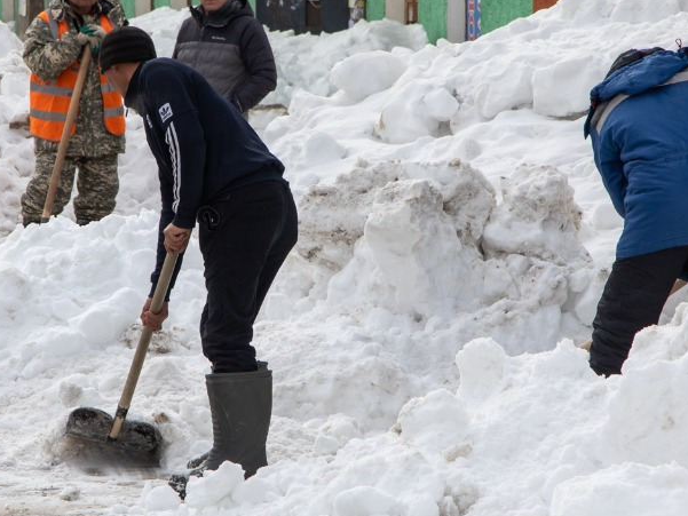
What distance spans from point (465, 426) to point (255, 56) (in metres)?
7.27

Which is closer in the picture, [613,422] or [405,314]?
[613,422]

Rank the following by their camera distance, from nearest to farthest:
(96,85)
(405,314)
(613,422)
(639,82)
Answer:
1. (613,422)
2. (639,82)
3. (405,314)
4. (96,85)

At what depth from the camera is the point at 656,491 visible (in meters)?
10.6

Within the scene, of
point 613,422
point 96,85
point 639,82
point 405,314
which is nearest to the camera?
point 613,422

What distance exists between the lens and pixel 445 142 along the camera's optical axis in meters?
20.8

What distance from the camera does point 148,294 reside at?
54.2 feet

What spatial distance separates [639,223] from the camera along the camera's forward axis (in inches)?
528

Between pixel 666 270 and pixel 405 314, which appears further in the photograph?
pixel 405 314

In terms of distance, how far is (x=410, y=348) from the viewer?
15856 mm

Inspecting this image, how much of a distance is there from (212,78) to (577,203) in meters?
1.91

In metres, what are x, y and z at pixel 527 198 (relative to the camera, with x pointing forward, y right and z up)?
(16.98, 0.77, 0.25)

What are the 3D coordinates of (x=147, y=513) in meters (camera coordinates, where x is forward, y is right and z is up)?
(12.21, -0.59, -0.77)

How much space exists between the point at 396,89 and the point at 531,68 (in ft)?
4.97

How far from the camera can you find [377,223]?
52.1 ft

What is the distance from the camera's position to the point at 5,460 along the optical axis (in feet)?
46.5

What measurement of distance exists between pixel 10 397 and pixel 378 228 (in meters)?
1.61

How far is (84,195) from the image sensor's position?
777 inches

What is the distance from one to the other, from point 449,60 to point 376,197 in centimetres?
631

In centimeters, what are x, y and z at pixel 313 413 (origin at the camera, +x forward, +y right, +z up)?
(1494, -11, -58)

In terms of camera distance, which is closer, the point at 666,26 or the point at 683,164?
the point at 683,164

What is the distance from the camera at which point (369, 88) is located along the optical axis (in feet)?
79.1

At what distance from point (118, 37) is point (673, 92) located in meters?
1.93
